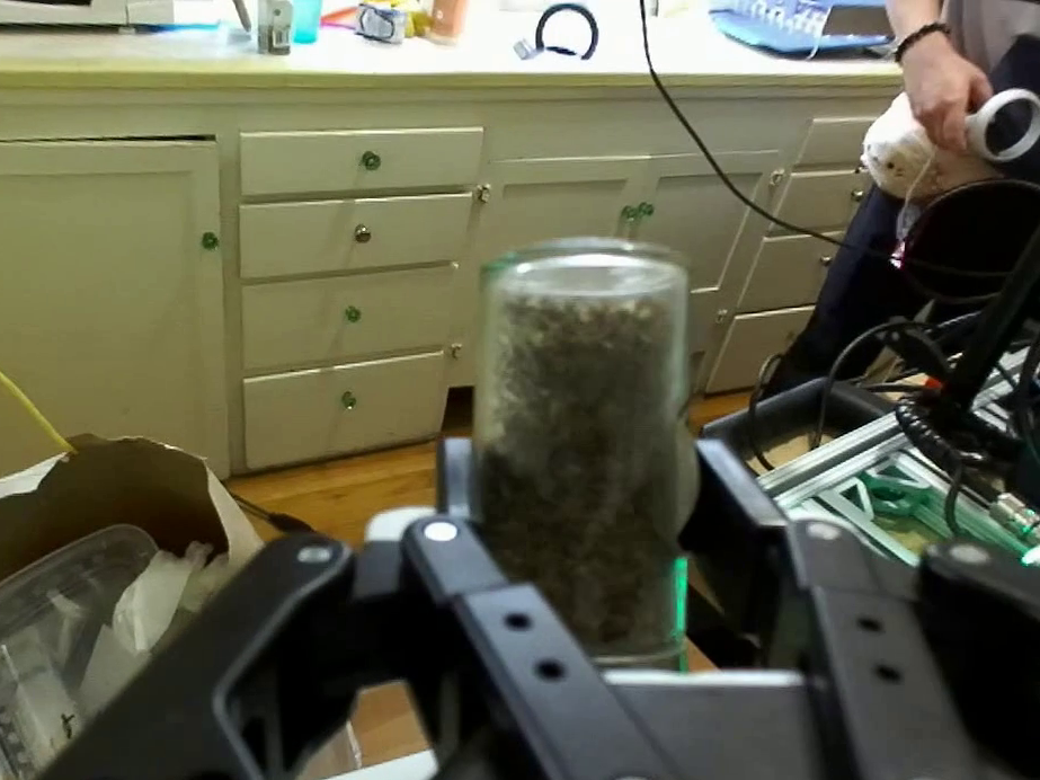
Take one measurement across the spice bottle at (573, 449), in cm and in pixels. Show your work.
Physical size ~ 4.2 cm
Edge pixels: (472, 445), (695, 456)
Apparent size = sqrt((695 - 472)**2 + (456 - 445)**2) = 223 px
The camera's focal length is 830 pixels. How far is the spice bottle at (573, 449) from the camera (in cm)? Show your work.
Distance = focal length * physical size / apparent size = 830 * 4.2 / 223 = 15.6 cm
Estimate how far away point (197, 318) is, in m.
1.561
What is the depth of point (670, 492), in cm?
15.3
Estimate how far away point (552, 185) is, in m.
1.654
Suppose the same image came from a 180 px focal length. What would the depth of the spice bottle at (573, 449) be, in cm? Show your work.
Distance = focal length * physical size / apparent size = 180 * 4.2 / 223 = 3.4 cm
